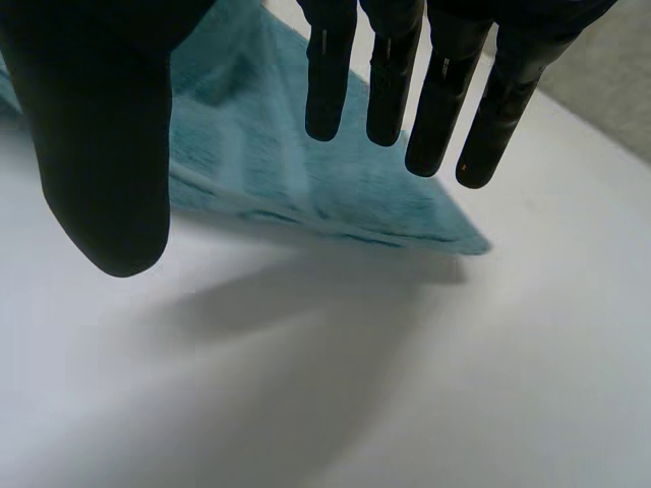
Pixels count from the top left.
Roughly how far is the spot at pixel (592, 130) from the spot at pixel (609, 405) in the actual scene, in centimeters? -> I get 48.3cm.
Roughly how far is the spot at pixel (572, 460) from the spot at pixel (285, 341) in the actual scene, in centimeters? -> I get 13.0cm.
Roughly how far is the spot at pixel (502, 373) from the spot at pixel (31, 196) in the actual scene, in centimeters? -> I get 21.9cm.
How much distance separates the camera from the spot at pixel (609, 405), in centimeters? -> Close to 19.4cm.
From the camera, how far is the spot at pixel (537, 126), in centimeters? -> Estimated at 46.9cm.
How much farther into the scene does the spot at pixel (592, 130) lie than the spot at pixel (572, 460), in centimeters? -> Roughly 38.2cm farther from the camera.
